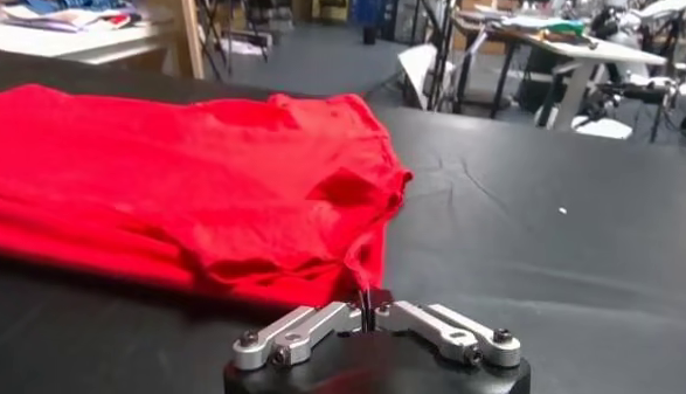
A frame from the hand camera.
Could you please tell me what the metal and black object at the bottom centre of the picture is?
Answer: It is a robotic gripper with silver finger linkages.
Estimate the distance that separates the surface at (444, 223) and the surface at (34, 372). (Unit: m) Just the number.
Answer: 0.291
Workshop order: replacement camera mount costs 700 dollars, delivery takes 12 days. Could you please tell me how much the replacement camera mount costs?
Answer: The replacement camera mount costs 700 dollars.
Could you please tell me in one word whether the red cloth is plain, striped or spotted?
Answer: Plain
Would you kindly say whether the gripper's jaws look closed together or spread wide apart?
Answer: The gripper's jaws look closed together.
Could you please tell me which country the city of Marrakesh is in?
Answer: Morocco
